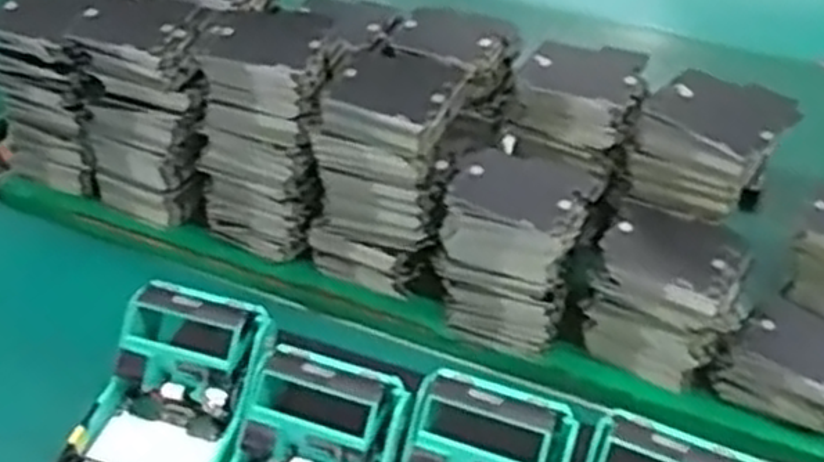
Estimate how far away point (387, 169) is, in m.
0.542
